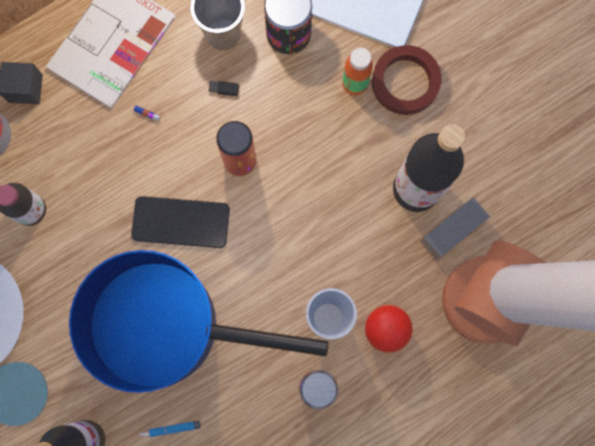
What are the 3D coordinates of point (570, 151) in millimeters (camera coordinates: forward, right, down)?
(1324, 438, -114)

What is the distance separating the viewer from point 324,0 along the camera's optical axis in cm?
135.5

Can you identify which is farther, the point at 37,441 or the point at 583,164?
the point at 583,164

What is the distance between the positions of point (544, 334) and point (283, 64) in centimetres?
59.5

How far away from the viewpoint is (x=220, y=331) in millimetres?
1155

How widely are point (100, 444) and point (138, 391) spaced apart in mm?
134

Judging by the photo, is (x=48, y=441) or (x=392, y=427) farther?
(x=392, y=427)

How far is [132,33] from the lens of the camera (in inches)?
52.91

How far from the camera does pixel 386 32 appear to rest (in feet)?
4.413

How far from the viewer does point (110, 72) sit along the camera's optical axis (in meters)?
1.332

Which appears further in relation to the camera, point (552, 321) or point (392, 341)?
point (392, 341)

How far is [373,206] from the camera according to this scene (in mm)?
1307

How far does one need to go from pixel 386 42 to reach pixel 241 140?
1.069 feet

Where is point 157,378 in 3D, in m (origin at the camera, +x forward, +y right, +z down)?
(1.254, -0.213, 0.237)

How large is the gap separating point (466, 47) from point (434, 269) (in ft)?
1.220

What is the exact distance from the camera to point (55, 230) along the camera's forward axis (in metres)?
1.297

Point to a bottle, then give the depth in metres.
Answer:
(429, 169), 1.097 metres

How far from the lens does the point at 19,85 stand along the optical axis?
50.62 inches
